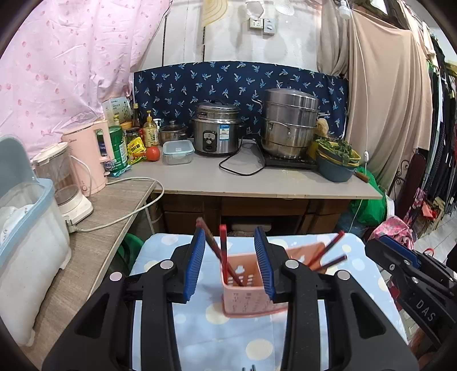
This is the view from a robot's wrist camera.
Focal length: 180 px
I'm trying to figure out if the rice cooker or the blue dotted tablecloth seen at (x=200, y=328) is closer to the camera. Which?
the blue dotted tablecloth

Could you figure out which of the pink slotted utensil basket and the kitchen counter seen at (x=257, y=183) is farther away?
the kitchen counter

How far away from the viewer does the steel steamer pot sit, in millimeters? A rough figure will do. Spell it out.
seven hundred eight millimetres

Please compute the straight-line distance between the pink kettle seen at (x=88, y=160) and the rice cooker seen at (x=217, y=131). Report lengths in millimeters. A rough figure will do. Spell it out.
five hundred seventy-seven millimetres

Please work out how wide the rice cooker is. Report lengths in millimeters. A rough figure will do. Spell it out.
two hundred thirty-four millimetres

